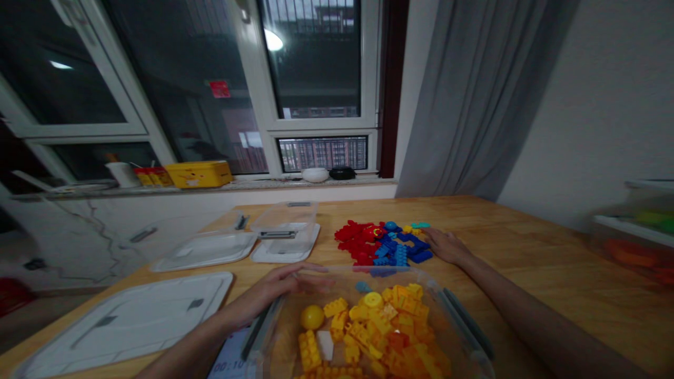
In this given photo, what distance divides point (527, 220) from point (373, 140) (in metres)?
0.78

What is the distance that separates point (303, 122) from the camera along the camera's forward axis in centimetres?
84.5

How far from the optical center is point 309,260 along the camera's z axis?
1.507 ft

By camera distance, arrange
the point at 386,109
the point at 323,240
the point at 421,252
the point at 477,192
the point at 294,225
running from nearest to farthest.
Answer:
1. the point at 421,252
2. the point at 323,240
3. the point at 294,225
4. the point at 386,109
5. the point at 477,192

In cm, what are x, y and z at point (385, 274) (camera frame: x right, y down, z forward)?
(10.0, 26.0, 39.1)

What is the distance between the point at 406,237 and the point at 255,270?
0.45 metres

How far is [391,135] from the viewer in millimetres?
801

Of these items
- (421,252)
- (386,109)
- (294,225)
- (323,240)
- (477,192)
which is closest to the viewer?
(421,252)

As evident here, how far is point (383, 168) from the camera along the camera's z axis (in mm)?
864

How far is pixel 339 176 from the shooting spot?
0.88 m

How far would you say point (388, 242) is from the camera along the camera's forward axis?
0.50m

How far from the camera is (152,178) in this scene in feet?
2.73

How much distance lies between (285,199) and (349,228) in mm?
420

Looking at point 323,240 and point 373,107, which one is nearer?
point 323,240

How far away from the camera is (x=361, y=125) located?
879 mm

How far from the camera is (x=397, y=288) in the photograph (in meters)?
0.28

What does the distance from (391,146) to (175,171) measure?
1.01 meters

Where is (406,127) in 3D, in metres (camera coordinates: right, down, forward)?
(0.297, -0.382, 0.774)

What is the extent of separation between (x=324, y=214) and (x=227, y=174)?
60.2 centimetres

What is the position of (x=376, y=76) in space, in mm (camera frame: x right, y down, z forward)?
(160, -701, 781)

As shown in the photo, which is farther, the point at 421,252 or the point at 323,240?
the point at 323,240

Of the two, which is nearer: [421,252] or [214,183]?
[421,252]

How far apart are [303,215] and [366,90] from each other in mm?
810
